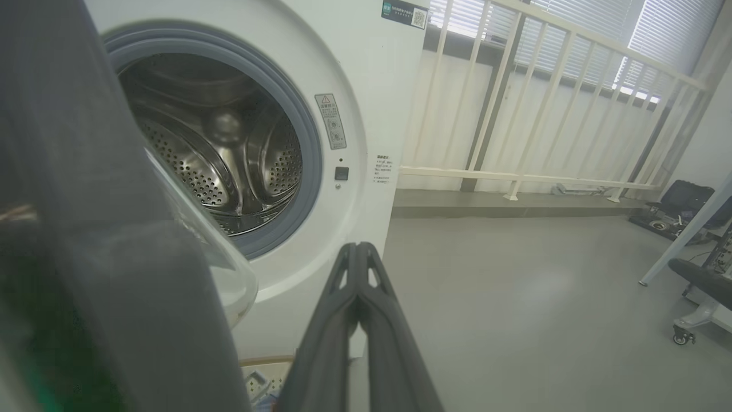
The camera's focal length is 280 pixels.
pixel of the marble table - Not in view.
